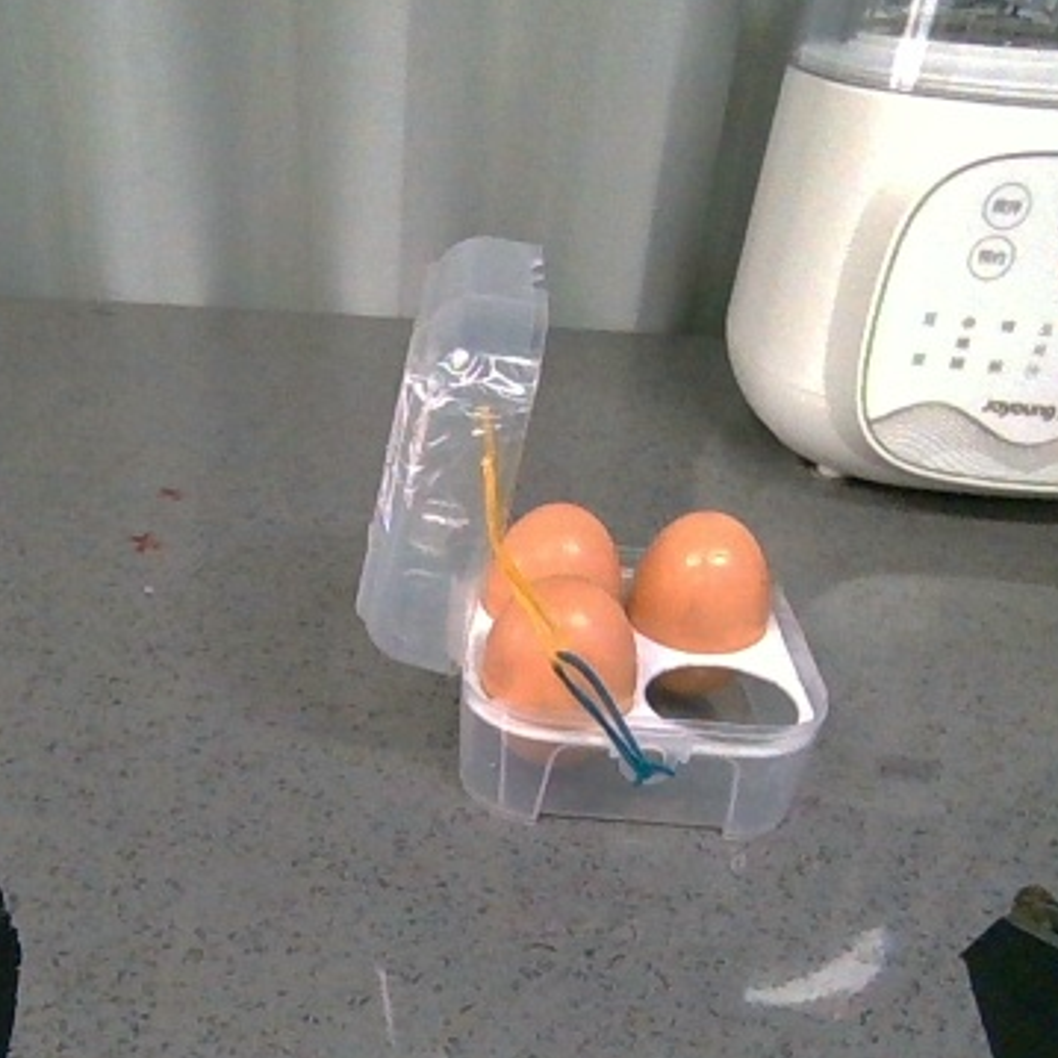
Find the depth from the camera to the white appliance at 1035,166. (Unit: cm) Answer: ~43.2 cm
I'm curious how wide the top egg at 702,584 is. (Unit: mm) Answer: ~39 mm
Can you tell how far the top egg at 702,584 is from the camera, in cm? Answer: ~33.7 cm
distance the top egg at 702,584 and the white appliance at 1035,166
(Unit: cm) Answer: ~24.2 cm
